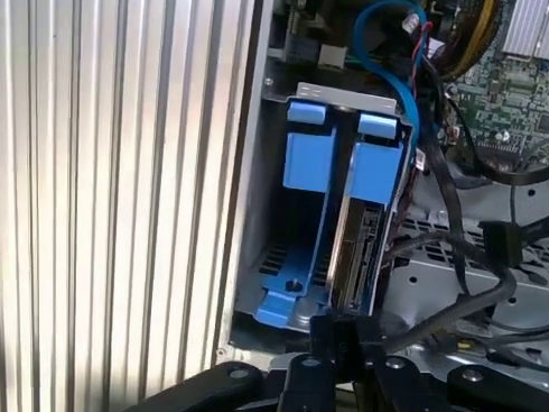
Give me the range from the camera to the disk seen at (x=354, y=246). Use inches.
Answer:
8.5
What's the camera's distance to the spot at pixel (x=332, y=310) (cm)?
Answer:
22.8
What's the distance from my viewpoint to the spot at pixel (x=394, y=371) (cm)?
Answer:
10.6
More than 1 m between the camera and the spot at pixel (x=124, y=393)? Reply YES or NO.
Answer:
NO
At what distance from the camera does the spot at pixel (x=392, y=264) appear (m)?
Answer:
0.270
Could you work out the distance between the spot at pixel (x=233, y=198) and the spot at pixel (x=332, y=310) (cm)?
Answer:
7.8
